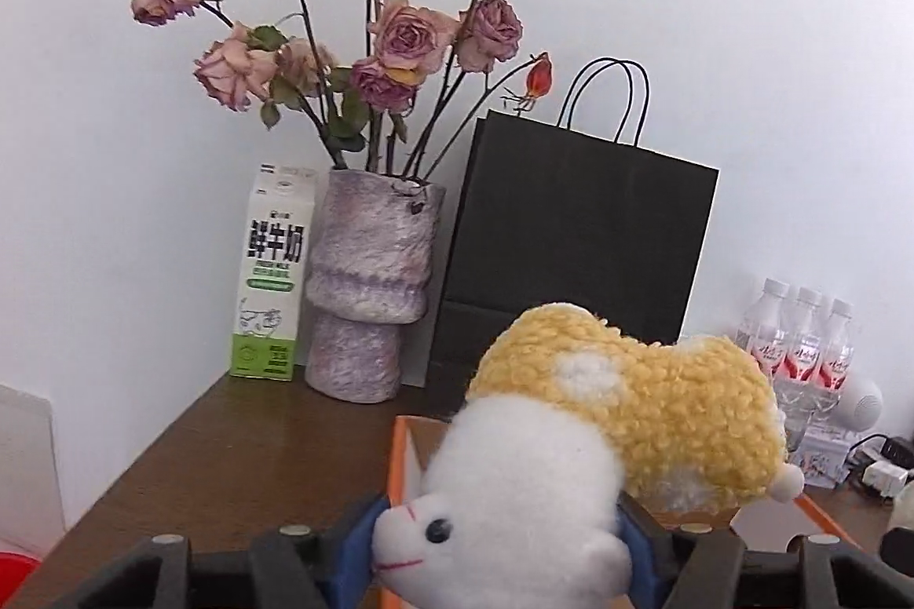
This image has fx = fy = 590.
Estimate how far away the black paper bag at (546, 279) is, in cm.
61.4
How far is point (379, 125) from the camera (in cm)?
51.0
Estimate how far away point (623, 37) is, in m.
0.62
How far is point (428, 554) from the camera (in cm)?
11.8
